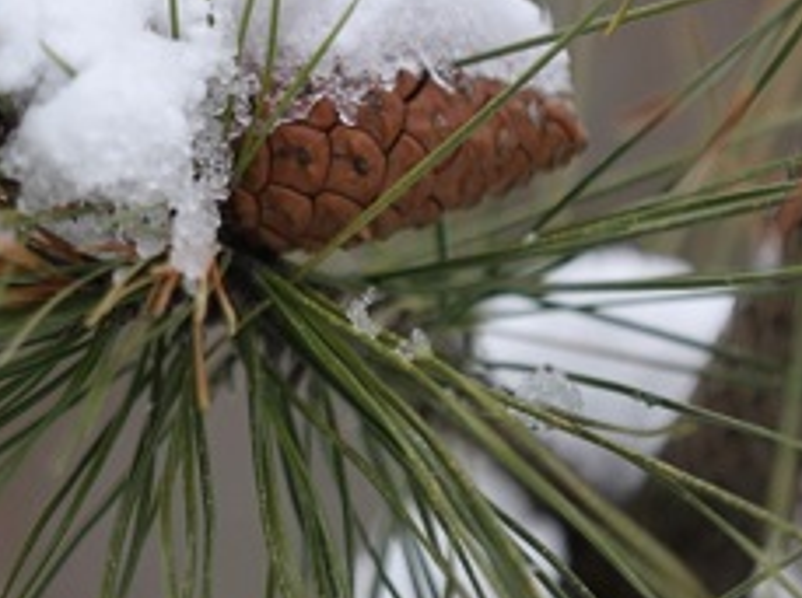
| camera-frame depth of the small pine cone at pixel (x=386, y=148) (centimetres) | 43.0 |
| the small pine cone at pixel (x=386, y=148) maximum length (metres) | 0.051 |
